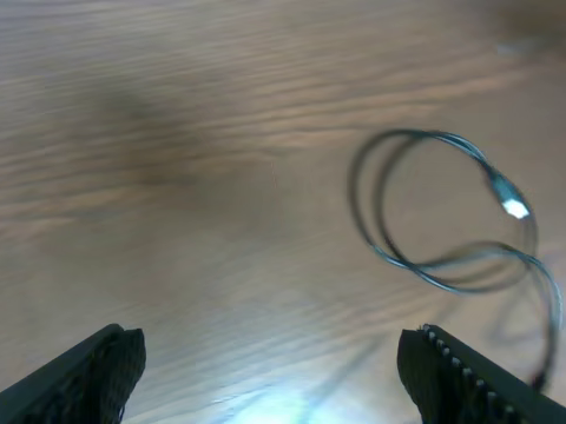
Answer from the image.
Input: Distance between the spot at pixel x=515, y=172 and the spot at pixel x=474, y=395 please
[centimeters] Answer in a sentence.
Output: It's about 39.7 cm.
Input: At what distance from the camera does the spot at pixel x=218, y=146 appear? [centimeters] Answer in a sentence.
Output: That's 34.7 cm.
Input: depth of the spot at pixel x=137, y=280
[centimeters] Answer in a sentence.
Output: I'd say 30.3 cm.
